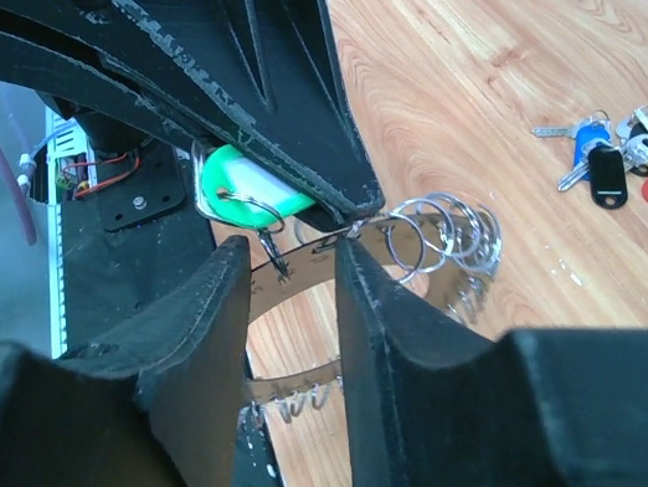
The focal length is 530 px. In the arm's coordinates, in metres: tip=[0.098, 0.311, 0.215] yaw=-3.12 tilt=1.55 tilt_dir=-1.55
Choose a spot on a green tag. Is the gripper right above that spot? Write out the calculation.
Green tag: pixel (232, 175)
Going straight down, the gripper lands at: (273, 250)
Error right in the picture ~ -0.002 m
Error up in the picture ~ 0.001 m
Picture right, in the arm's axes = (cos(yaw), sin(yaw)) = (cos(-3.12), sin(-3.12)) = (-1.000, -0.022)
Picture up, in the arm's axes = (-sin(yaw), cos(yaw)) = (0.022, -1.000)
Move = error right * picture right + error up * picture up = -0.002 * (-1.000, -0.022) + 0.001 * (0.022, -1.000) = (0.002, -0.001) m
Goal = tip + move = (0.098, 0.311) + (0.002, -0.001) = (0.100, 0.310) m
Distance to move = sqrt(0.002**2 + (-0.001)**2) = 0.002 m
Lined up (within 0.02 m)? 0.002 < 0.02, so yes
